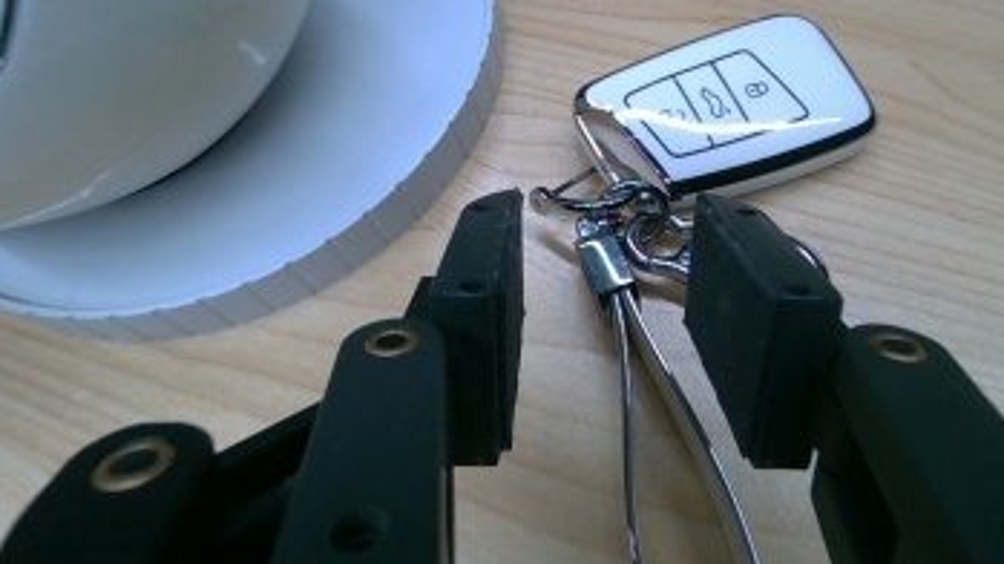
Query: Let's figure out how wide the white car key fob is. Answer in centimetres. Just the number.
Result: 3.8
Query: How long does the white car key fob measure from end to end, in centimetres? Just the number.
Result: 6.5
